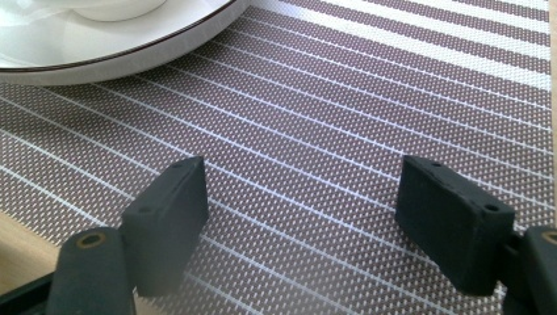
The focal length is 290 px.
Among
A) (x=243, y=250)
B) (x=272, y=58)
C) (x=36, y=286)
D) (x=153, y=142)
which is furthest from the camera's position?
(x=272, y=58)

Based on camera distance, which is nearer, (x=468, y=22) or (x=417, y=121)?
(x=417, y=121)

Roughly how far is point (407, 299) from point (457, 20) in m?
0.154

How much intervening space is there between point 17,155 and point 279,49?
12.6 cm

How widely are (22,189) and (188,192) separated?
0.271 feet

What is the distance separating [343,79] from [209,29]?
65 millimetres

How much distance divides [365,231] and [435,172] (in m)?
0.036

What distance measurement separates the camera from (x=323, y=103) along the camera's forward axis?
131 millimetres

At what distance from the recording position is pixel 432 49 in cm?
14.8

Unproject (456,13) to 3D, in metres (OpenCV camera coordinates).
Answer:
(0.103, -0.082, 0.163)

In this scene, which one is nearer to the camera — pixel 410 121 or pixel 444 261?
pixel 444 261

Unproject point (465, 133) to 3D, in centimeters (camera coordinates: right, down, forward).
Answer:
(8.1, -1.0, 12.2)

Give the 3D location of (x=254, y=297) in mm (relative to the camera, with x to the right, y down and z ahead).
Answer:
(-7, 45, 91)

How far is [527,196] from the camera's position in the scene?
0.107 metres

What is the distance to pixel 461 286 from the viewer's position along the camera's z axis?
0.063m

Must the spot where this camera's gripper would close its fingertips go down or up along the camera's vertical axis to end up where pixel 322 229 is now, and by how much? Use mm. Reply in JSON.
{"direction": "down", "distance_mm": 19}

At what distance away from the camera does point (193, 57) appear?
0.146 meters

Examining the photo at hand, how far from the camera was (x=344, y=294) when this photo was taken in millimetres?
91

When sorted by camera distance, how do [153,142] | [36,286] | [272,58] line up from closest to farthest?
[36,286] → [153,142] → [272,58]

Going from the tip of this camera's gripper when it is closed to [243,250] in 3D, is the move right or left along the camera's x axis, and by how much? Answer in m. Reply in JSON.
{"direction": "left", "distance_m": 0.021}

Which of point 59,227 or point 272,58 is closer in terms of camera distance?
point 59,227

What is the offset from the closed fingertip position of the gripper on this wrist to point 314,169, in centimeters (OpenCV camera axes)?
(0.6, -0.1, 0.1)

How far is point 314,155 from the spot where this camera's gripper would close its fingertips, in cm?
1.0

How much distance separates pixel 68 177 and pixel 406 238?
0.130m

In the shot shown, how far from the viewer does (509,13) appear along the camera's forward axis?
16.3cm

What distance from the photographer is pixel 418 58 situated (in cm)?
14.5

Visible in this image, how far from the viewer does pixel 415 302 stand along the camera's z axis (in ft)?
0.294
